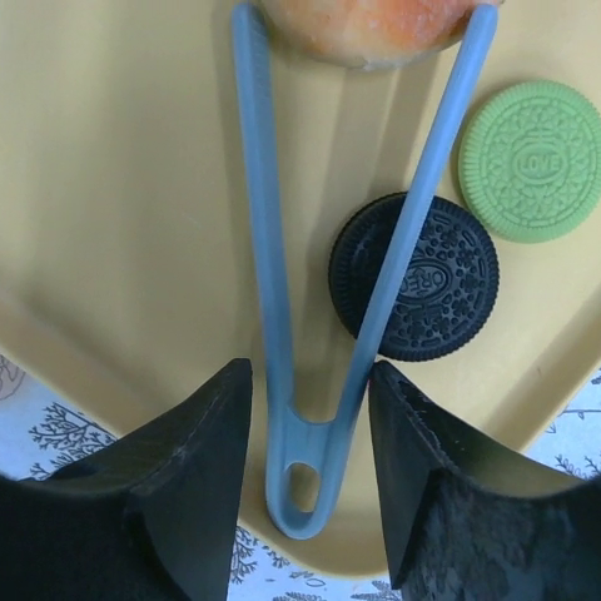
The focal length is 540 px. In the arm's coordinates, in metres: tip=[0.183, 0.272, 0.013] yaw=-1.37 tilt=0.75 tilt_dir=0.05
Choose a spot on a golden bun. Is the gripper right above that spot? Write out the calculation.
Golden bun: pixel (359, 34)
Where the gripper would land: (306, 367)
Gap right in the picture: about 0.009 m
Gap up in the picture: about 0.082 m
Picture right, in the arm's axes = (cos(yaw), sin(yaw)) = (cos(-1.37), sin(-1.37)) = (0.199, -0.980)
Picture up, in the arm's axes = (-sin(yaw), cos(yaw)) = (0.980, 0.199)
Move = gap right * picture right + gap up * picture up = 0.009 * (0.199, -0.980) + 0.082 * (0.980, 0.199) = (0.082, 0.007) m
New position = tip + move = (0.183, 0.272) + (0.082, 0.007) = (0.265, 0.279) m
Distance to move = sqrt(0.082^2 + 0.007^2) = 0.082 m
Lined up (within 0.02 m)? 0.082 >= 0.02, so no
